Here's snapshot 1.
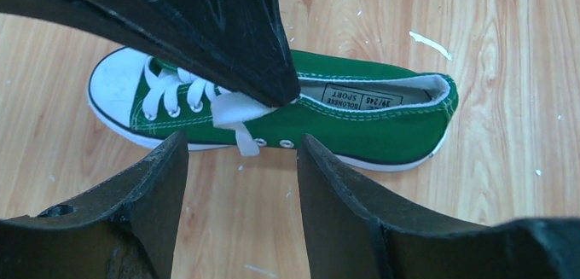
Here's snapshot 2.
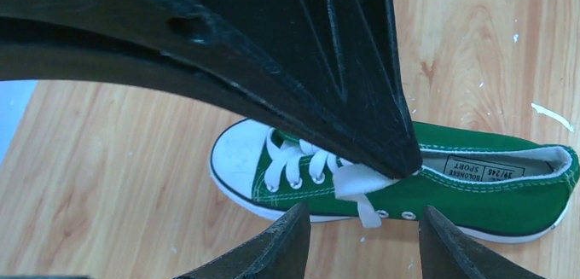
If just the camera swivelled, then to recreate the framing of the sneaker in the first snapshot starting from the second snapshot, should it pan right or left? right
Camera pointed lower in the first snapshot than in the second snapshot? yes
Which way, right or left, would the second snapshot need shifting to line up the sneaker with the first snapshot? left
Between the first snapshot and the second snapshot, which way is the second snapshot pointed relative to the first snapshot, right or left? left
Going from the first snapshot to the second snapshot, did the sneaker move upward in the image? no
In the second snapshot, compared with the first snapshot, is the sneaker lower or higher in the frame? lower
